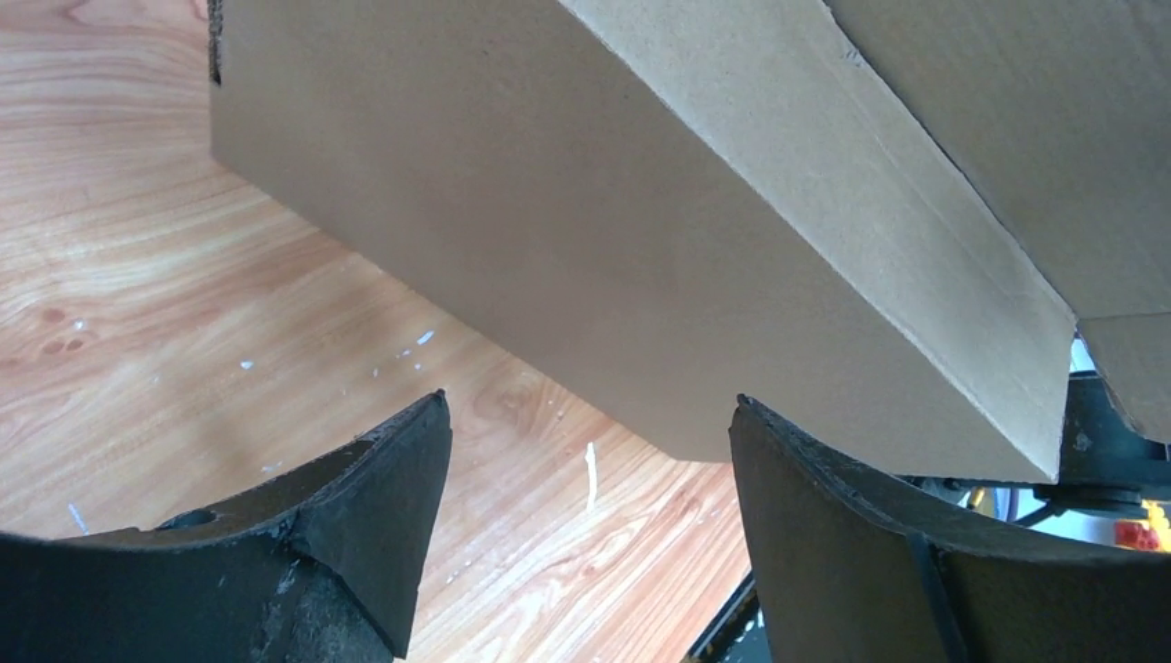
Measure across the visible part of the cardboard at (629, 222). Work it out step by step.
Real size ≈ 25.8 cm
Opposite edges: (283, 202), (1018, 246)
Size in pixels = sqrt((1018 - 283)^2 + (246 - 202)^2) = 736 px
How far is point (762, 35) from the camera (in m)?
0.128
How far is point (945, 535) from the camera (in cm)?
6.8
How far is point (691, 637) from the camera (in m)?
0.317
